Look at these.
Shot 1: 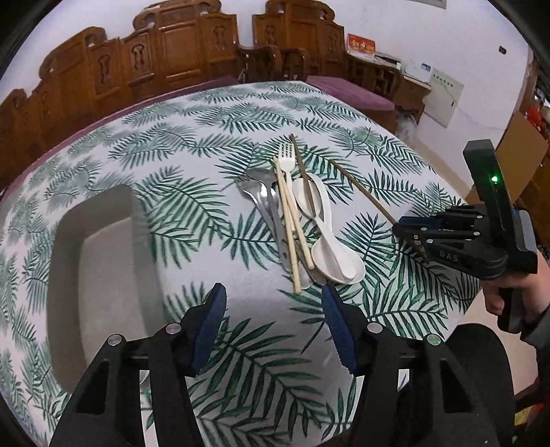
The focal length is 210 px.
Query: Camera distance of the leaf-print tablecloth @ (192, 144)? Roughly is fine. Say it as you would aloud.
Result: thirty-three centimetres
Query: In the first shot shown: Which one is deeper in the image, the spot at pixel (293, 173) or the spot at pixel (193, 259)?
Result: the spot at pixel (293, 173)
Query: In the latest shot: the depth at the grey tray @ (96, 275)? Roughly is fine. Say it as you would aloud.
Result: eighteen centimetres
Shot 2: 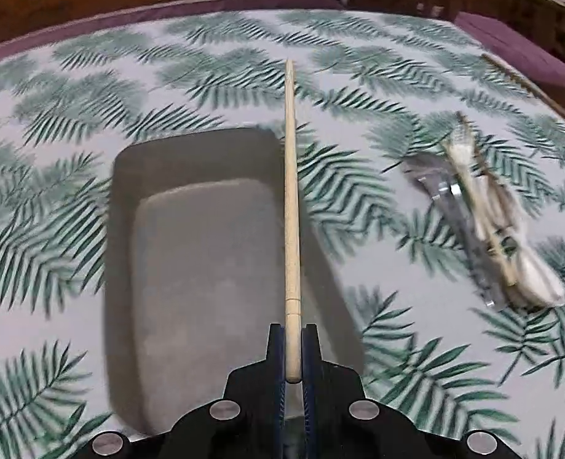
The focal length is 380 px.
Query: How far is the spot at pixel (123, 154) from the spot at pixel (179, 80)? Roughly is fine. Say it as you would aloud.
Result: twenty-three centimetres
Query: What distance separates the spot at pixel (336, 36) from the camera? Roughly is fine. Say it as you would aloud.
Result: fifty-seven centimetres
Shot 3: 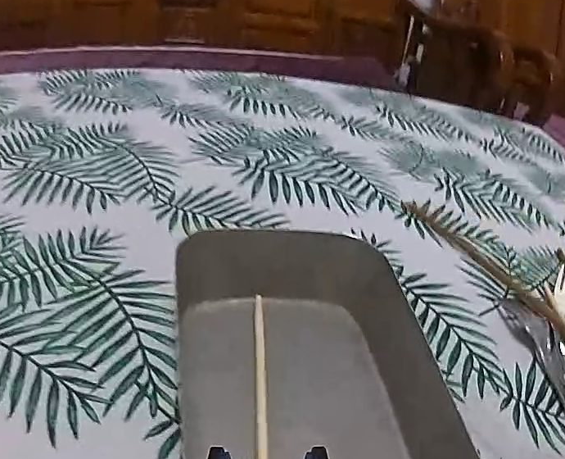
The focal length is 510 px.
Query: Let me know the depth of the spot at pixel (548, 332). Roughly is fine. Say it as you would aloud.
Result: thirty-four centimetres
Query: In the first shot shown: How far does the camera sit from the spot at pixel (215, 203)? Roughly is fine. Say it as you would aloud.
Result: twenty-five centimetres
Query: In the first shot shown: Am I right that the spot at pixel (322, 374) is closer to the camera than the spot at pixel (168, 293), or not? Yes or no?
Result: yes
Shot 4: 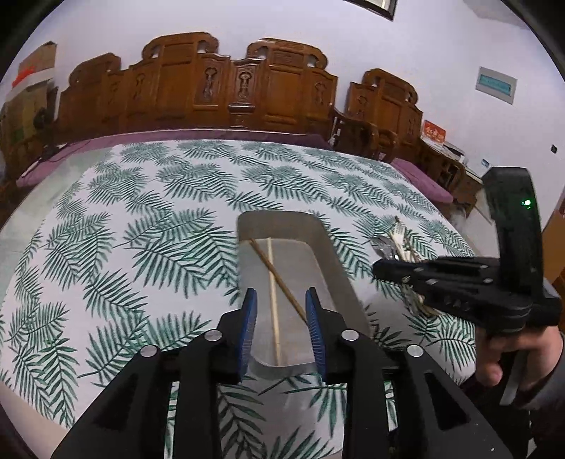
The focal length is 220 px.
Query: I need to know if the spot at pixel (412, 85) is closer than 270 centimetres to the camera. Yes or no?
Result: yes
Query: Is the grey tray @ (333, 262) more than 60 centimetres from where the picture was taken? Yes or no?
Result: no
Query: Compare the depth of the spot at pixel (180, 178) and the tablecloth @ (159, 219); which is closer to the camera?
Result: the tablecloth @ (159, 219)
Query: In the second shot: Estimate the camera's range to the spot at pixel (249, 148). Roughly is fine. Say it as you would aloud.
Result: twenty-nine centimetres
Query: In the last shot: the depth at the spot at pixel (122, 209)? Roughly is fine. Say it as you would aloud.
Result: thirty-four centimetres
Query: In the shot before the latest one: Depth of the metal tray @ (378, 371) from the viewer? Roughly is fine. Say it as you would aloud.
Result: twenty-nine centimetres
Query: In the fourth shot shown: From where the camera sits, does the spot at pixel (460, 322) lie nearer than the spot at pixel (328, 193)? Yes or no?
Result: yes
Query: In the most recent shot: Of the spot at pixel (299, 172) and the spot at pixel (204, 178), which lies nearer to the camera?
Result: the spot at pixel (204, 178)
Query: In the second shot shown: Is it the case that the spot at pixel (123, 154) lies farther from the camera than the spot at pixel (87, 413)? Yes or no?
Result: yes
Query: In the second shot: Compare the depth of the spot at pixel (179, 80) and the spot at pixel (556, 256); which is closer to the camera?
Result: the spot at pixel (556, 256)
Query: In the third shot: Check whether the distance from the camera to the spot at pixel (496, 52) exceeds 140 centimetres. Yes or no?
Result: no
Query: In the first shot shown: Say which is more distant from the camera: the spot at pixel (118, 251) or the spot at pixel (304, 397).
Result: the spot at pixel (118, 251)
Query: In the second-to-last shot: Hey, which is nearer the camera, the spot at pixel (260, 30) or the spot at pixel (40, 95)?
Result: the spot at pixel (40, 95)
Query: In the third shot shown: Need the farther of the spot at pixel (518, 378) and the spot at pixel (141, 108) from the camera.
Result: the spot at pixel (141, 108)
